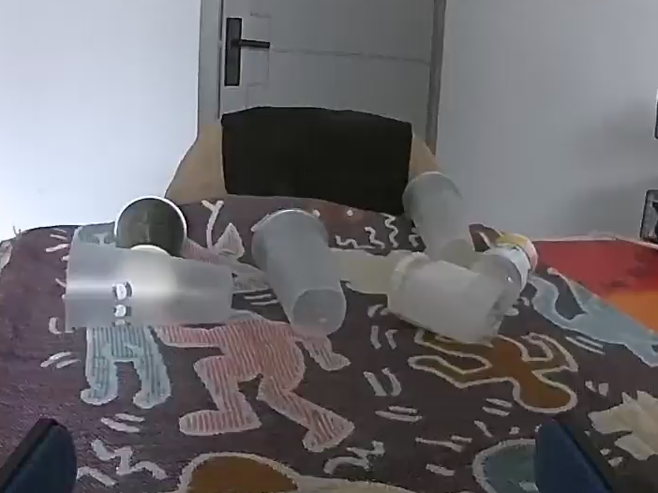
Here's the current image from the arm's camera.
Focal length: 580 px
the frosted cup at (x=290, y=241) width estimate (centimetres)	6.8
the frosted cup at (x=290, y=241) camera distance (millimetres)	598
